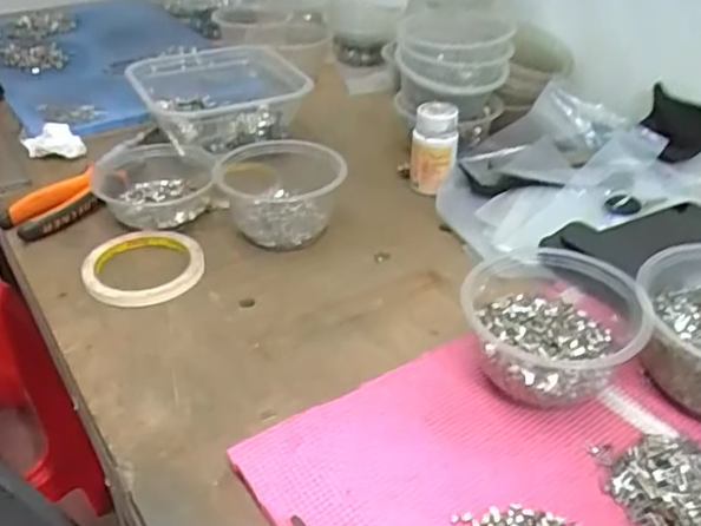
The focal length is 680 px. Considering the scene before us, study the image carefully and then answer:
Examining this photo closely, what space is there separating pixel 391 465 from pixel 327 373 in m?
0.091

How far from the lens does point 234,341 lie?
0.501m

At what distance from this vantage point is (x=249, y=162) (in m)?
0.676

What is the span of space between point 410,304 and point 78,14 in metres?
0.872

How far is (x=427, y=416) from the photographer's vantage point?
0.432 metres

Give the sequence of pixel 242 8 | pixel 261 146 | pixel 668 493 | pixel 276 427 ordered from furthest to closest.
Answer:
1. pixel 242 8
2. pixel 261 146
3. pixel 276 427
4. pixel 668 493

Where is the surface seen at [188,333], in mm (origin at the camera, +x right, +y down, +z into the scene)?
(-122, 53, 510)

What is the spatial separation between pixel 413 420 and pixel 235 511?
0.398 ft

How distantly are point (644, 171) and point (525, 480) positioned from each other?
1.328 ft

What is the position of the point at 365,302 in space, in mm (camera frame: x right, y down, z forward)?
(12, 32, 539)

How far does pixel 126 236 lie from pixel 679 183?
522 mm

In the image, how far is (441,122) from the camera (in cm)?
63.9

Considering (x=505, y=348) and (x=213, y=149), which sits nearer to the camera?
(x=505, y=348)

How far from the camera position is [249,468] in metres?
0.399

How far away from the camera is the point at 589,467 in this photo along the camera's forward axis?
0.401 m

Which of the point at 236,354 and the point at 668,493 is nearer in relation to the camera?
the point at 668,493

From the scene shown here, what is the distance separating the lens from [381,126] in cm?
83.4

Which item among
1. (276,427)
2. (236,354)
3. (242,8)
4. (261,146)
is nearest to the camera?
(276,427)

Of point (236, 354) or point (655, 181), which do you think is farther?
point (655, 181)

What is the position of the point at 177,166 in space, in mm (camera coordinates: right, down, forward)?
(-173, -96, 676)

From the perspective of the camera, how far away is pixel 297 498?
0.381 metres

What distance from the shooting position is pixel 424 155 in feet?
2.158

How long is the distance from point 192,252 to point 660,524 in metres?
0.396
